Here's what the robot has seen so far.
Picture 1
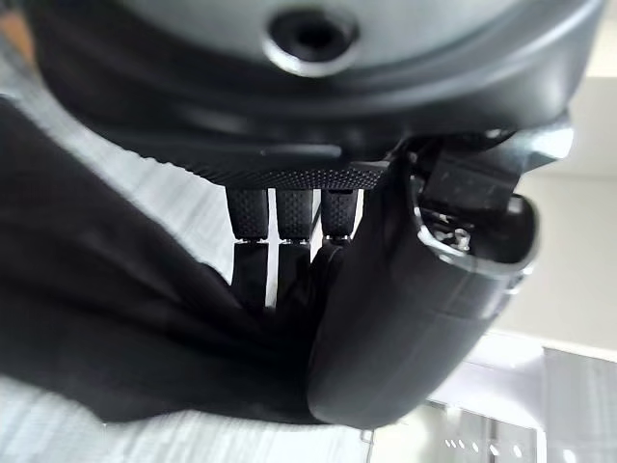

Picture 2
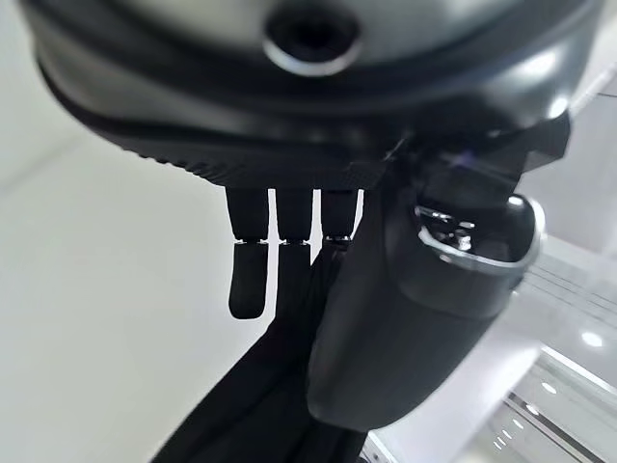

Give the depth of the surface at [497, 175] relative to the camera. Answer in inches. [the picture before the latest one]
2.6 inches
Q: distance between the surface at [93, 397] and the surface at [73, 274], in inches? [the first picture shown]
1.8 inches
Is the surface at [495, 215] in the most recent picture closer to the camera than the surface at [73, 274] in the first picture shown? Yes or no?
Yes
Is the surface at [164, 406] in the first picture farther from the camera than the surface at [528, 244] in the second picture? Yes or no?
Yes
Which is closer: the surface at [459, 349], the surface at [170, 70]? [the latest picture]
The surface at [170, 70]
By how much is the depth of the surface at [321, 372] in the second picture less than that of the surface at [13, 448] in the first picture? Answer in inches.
22.3 inches
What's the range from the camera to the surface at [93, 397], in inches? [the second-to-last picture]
4.2 inches
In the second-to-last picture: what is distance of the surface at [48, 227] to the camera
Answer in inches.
4.3 inches
